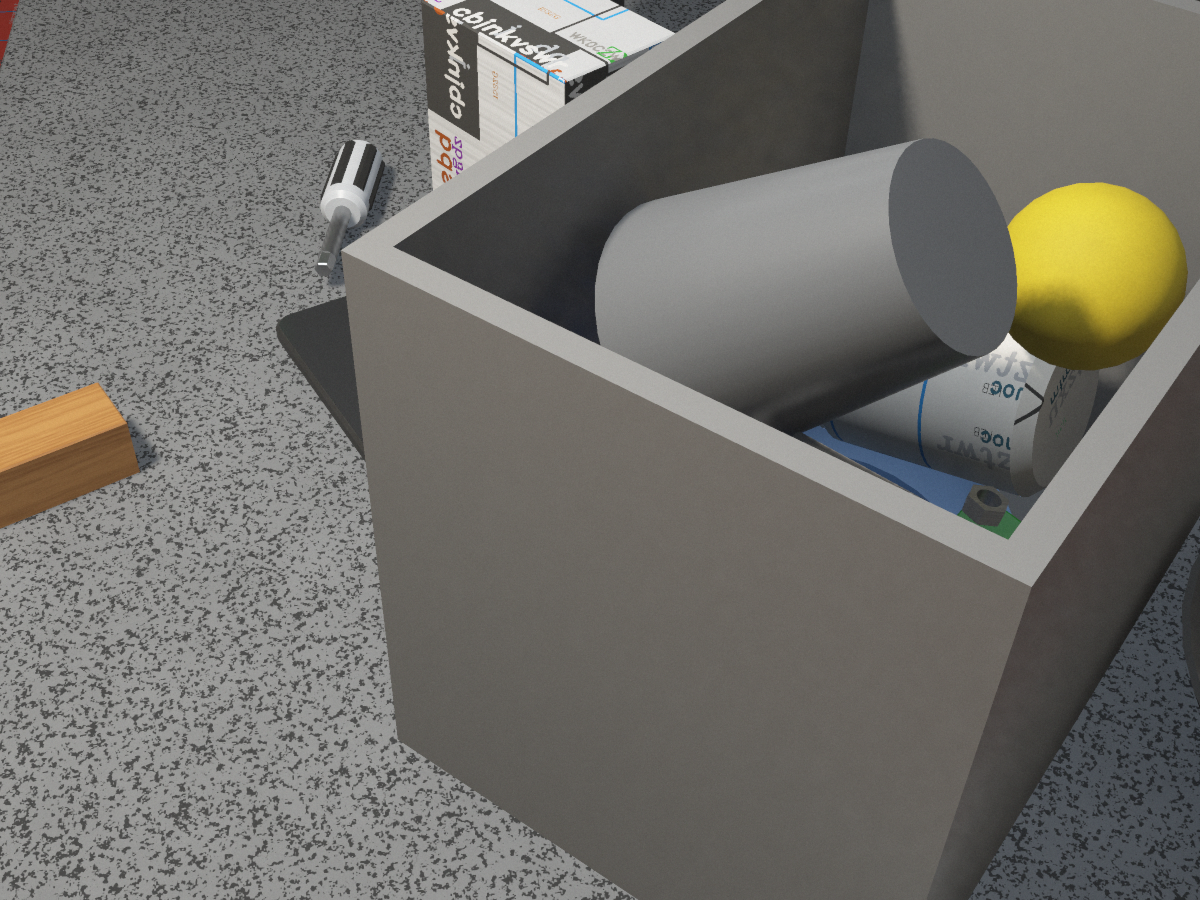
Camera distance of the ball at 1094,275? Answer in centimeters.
47.4 centimeters.

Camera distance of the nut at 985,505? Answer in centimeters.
47.8 centimeters.

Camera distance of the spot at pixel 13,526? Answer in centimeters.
61.6 centimeters.

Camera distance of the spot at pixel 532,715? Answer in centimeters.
46.8 centimeters.

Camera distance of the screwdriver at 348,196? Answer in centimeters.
76.6 centimeters.

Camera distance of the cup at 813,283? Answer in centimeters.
40.5 centimeters.

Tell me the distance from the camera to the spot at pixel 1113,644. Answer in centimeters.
54.6 centimeters.

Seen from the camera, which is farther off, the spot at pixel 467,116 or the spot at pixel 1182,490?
The spot at pixel 467,116.

